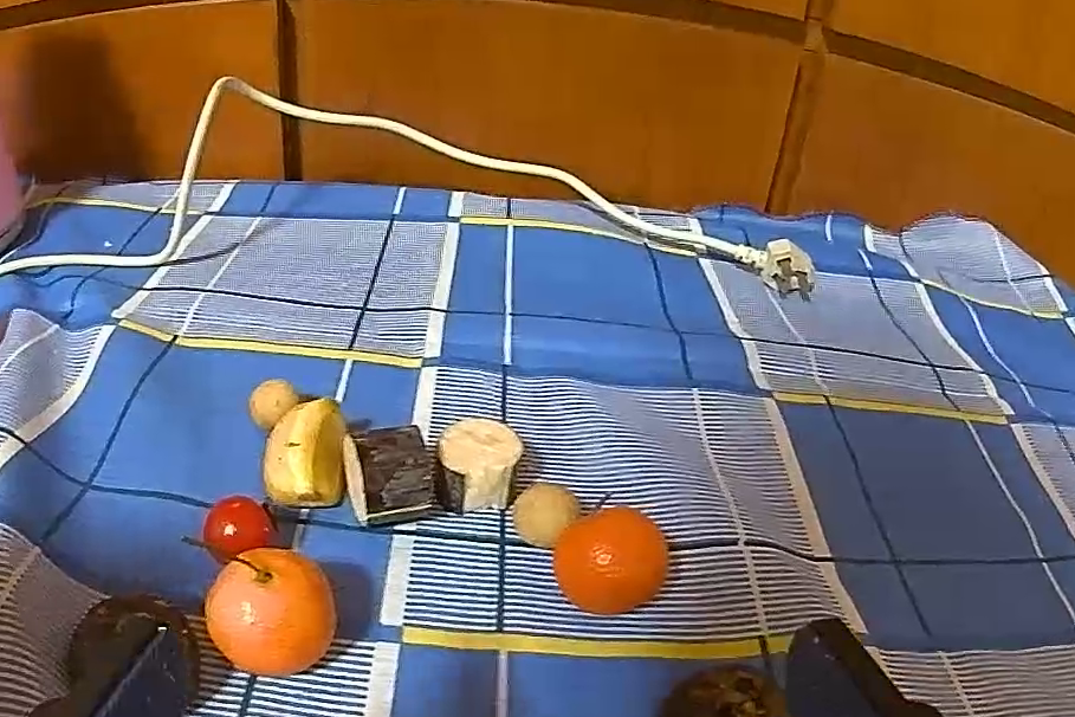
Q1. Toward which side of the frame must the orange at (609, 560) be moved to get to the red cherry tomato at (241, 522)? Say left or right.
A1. left

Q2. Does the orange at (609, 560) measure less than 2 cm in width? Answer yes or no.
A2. No.

